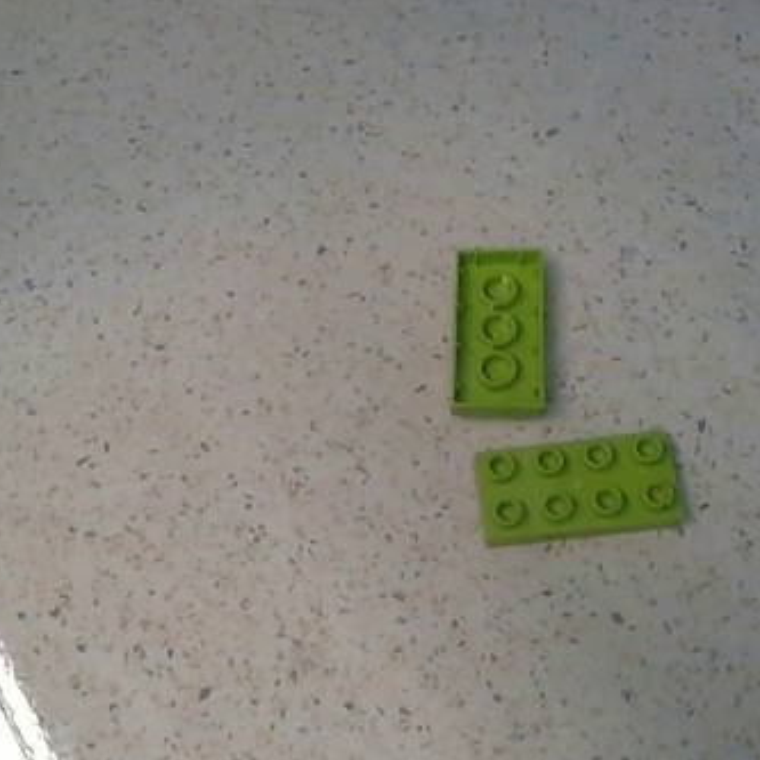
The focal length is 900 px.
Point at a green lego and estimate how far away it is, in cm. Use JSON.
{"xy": [615, 484], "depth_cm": 29.3}
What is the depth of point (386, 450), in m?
0.320
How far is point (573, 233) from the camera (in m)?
0.340
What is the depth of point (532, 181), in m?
0.351
